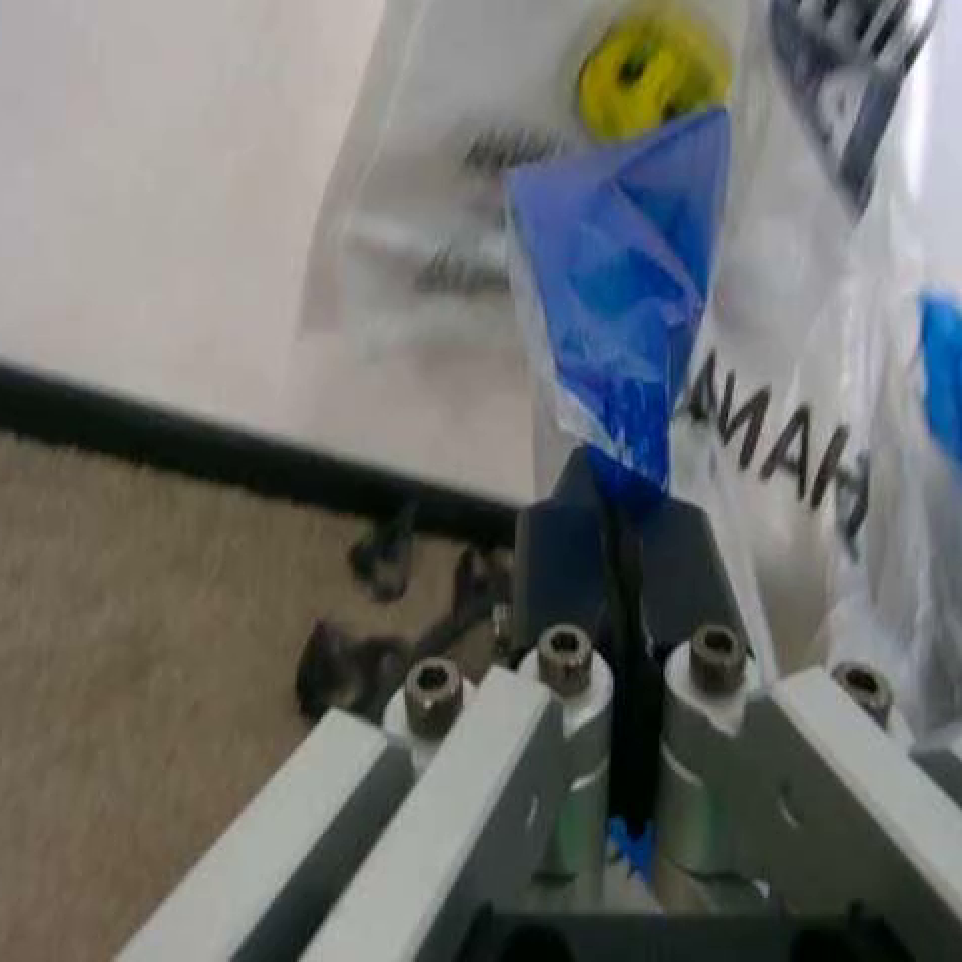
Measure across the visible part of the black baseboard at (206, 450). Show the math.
True size ~ 4.0 cm
Edges: (199, 477), (213, 425)
Apparent size = sqrt((213 - 199)**2 + (477 - 425)**2) = 54 px
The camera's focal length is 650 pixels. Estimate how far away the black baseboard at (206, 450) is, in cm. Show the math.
Depth = focal length * true size / apparent size = 650 * 4.0 / 54 = 48.1 cm
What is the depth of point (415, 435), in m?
0.551
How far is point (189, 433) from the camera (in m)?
0.502
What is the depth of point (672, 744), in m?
0.088
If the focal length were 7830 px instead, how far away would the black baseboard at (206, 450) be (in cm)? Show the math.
Depth = focal length * true size / apparent size = 7830 * 4.0 / 54 = 580.0 cm
